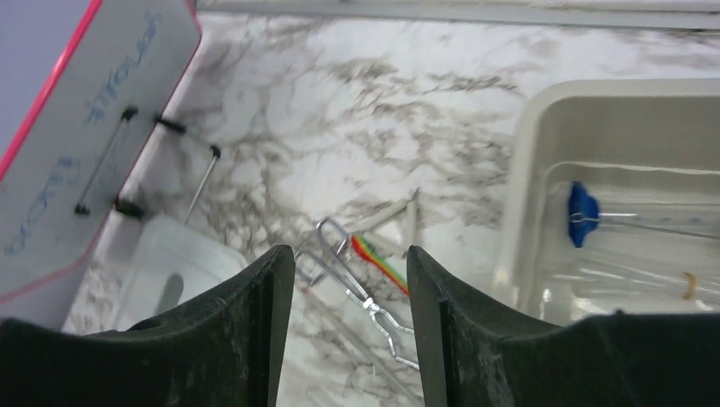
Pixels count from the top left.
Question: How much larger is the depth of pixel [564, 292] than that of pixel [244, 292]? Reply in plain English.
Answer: Pixel [564, 292] is more remote from the camera than pixel [244, 292] by 9.0 inches.

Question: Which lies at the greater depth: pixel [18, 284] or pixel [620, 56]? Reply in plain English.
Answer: Of pixel [18, 284] and pixel [620, 56], the more remote from the camera is pixel [18, 284].

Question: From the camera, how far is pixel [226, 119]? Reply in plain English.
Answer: In this image, the depth of pixel [226, 119] is roughly 22.1 inches.

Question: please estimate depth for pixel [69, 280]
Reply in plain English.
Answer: In camera coordinates, pixel [69, 280] has a depth of 25.0 inches.

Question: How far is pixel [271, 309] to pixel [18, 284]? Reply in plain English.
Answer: Straight-line distance, pixel [271, 309] to pixel [18, 284]: 19.1 inches.

